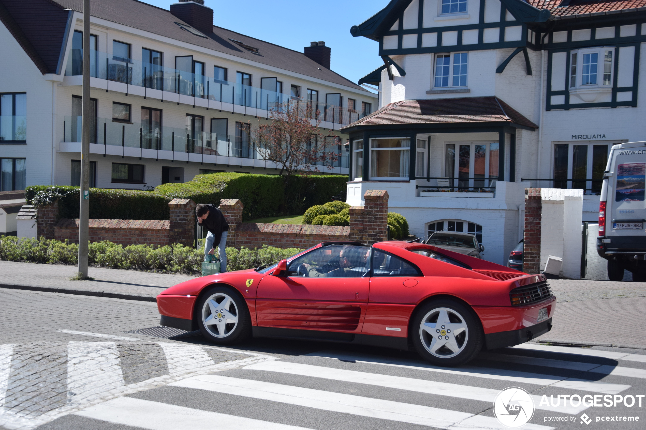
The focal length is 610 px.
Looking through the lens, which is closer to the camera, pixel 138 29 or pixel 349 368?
pixel 349 368

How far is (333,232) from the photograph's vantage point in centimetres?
1500

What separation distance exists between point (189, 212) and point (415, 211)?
9402 mm

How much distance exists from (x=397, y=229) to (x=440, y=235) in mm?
1319

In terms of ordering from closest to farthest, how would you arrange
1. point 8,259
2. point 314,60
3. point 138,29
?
point 8,259 → point 138,29 → point 314,60

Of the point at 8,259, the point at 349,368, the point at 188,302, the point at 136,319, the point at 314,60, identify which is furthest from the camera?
the point at 314,60

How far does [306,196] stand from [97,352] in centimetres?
2611

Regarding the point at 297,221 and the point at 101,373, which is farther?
the point at 297,221

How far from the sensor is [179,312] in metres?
7.50

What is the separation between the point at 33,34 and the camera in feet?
89.8

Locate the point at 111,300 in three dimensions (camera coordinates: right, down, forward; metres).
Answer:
(-3.89, 1.57, 11.12)

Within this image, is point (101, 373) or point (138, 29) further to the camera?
point (138, 29)

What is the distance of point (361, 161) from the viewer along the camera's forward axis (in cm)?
2502

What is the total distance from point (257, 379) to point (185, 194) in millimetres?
16230

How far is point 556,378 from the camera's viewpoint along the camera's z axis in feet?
20.1

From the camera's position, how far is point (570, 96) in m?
23.0

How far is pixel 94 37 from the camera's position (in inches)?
1107

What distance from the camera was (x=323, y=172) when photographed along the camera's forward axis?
40531 millimetres

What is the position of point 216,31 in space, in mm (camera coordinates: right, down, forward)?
(-6806, -11686, 38562)

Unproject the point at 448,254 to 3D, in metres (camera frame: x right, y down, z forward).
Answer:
(1.47, 0.46, 7.12)

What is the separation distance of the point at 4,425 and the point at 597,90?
74.8ft

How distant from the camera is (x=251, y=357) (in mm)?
6738

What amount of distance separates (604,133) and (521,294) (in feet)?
61.6
